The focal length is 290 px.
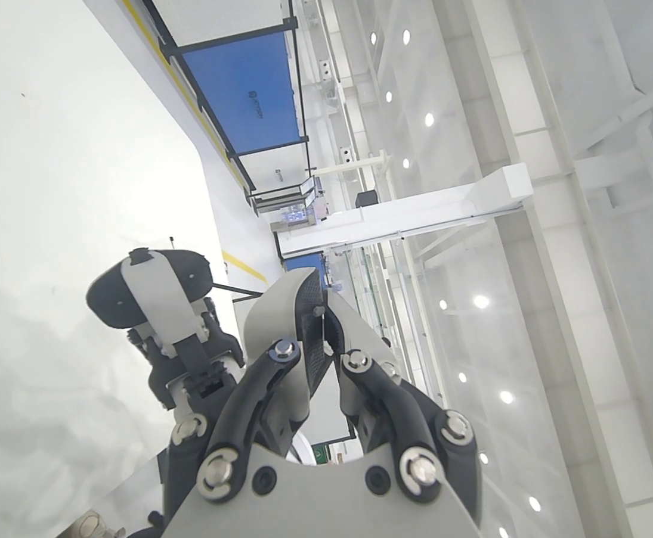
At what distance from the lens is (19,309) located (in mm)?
191

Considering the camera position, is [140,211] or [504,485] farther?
[504,485]

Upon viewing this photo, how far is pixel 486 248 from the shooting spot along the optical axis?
3461 millimetres

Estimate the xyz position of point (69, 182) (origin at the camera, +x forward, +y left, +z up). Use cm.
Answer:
(27.0, 26.0, 8.7)

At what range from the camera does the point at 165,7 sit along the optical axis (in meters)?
1.825

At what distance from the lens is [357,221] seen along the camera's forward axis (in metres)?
3.802

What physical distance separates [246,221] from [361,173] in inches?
97.95

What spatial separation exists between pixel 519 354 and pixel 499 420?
3.651 feet

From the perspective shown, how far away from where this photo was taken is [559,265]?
99.20 inches

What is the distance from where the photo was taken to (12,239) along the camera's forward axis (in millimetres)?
199

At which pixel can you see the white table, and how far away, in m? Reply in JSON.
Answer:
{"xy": [33, 134], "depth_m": 0.241}

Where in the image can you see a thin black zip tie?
(235, 289)

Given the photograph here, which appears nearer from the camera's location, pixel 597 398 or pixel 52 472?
pixel 52 472

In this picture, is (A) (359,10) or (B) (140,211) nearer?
(B) (140,211)

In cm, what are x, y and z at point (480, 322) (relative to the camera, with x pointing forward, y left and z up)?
(368.3, -211.7, -74.2)

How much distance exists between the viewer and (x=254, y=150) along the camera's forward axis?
10.208ft

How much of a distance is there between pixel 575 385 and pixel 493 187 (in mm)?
2137

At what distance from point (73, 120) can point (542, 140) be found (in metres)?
3.587

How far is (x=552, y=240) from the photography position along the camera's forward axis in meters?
2.579
